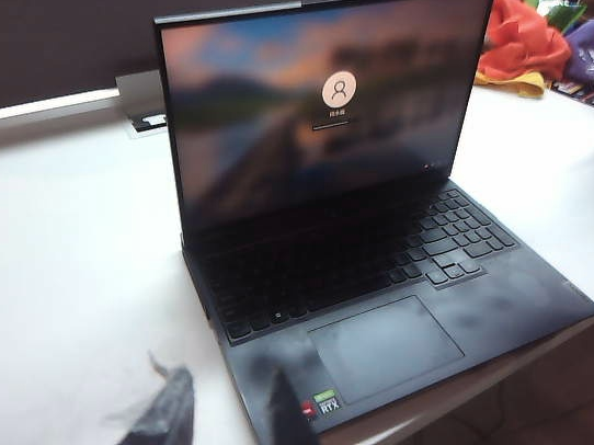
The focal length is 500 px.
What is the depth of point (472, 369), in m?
0.445
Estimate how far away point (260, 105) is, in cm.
48.1
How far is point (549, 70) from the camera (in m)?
0.955
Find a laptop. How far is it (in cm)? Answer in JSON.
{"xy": [351, 272], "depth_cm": 52.0}
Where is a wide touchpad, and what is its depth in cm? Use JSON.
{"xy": [377, 349], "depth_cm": 44.6}
